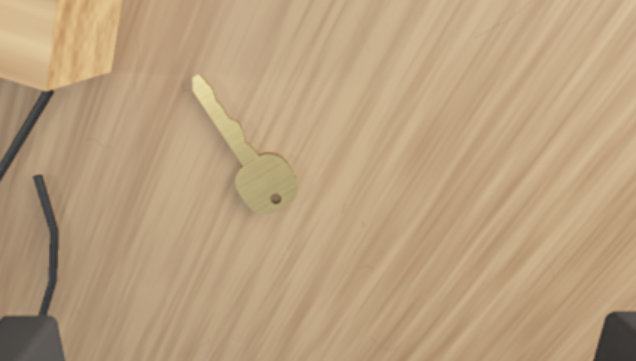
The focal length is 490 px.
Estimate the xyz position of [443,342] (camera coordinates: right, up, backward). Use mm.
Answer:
(48, -65, -197)

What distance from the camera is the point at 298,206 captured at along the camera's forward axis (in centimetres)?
17.7

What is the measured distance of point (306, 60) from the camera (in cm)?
16.2

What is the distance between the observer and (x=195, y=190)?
0.17m

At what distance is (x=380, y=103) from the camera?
167 millimetres

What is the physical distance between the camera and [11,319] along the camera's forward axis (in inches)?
3.18

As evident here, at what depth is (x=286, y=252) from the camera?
0.598 ft

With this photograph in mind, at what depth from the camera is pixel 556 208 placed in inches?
7.16

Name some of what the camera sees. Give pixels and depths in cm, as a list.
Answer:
- key (255,166): 16.8 cm

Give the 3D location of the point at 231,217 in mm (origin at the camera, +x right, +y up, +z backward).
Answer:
(-33, -14, -177)

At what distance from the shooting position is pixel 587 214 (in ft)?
0.60
